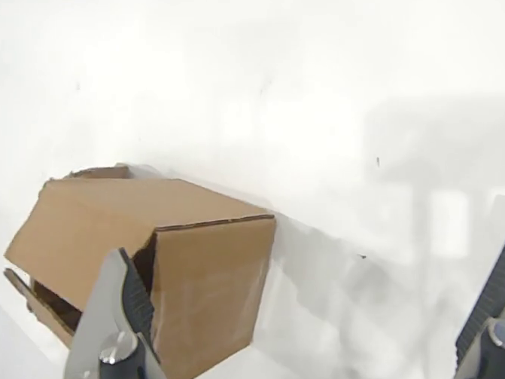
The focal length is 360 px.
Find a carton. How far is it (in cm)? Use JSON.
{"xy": [184, 277], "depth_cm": 15.1}
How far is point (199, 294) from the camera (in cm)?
16.3
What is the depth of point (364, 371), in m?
0.18
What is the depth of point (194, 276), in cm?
15.6
